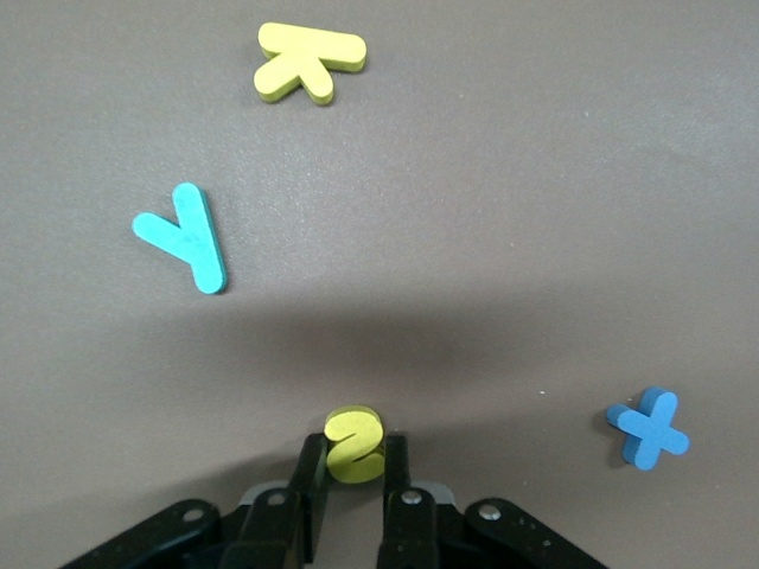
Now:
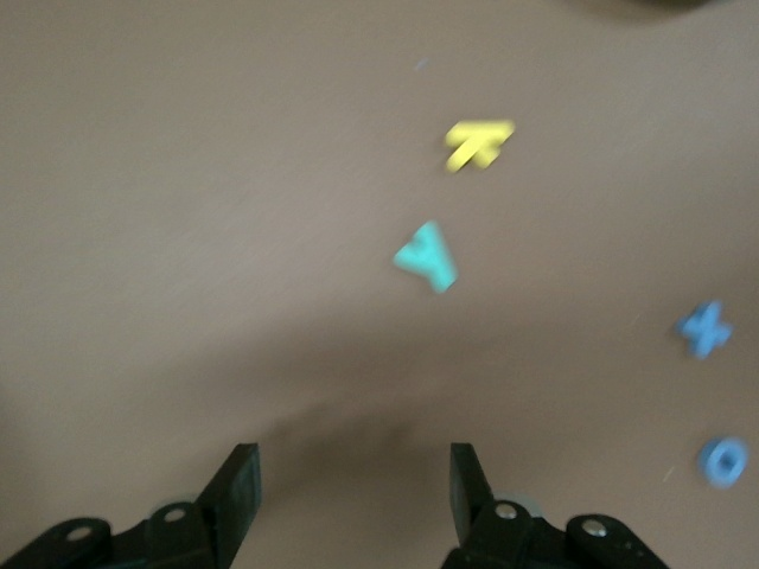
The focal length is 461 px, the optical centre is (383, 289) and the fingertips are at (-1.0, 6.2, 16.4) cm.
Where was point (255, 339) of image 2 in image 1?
out of view
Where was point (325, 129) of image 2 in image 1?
out of view
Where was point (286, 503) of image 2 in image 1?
out of view
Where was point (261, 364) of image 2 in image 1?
out of view
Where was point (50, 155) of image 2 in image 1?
out of view
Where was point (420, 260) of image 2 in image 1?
[175, 239]
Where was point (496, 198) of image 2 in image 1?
[335, 157]
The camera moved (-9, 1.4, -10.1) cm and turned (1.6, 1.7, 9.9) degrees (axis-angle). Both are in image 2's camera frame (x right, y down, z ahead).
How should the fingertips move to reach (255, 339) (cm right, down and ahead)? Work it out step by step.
Same point in image 1: out of view, so can't triangulate
Depth by eye ~ 23.3 cm
Right of the camera = (x - centre x) * depth / focal length = (255 - 383) * 23.3 / 461 = -6.5 cm
Down from the camera = (y - centre y) * depth / focal length = (339 - 289) * 23.3 / 461 = 2.5 cm
From the fingertips = (right, down, depth) - fingertips = (-6.5, 2.5, 23.3) - (-1.0, 6.2, 16.4) = (-5.5, -3.7, 6.9) cm
Between the fingers? no
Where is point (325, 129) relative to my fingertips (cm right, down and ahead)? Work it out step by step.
Same point in image 1: out of view, so can't triangulate
Depth by eye ~ 23.9 cm
Right of the camera = (x - centre x) * depth / focal length = (325 - 383) * 23.9 / 461 = -3.0 cm
Down from the camera = (y - centre y) * depth / focal length = (129 - 289) * 23.9 / 461 = -8.3 cm
From the fingertips = (right, down, depth) - fingertips = (-3.0, -8.3, 23.9) - (-1.0, 6.2, 16.4) = (-2.0, -14.5, 7.5) cm
Between the fingers? no
